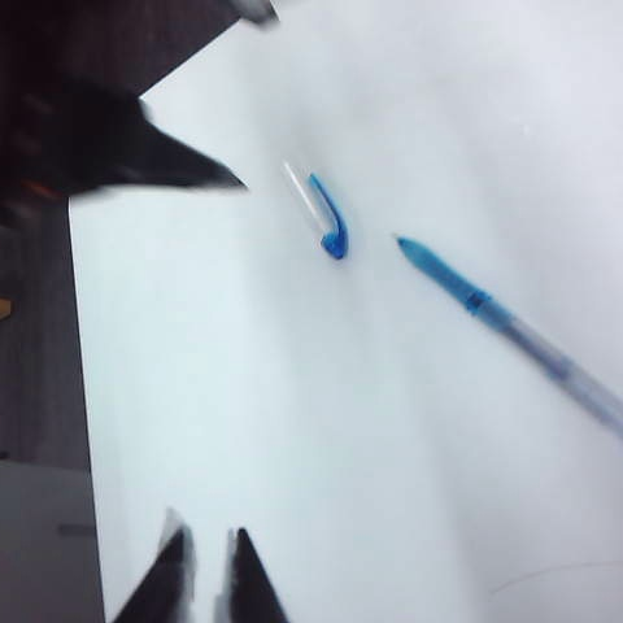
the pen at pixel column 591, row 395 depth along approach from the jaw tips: 11.0 centimeters
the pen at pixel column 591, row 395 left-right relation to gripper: Right
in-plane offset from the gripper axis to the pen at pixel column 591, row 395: Right by 12.9 centimeters and down by 5.9 centimeters
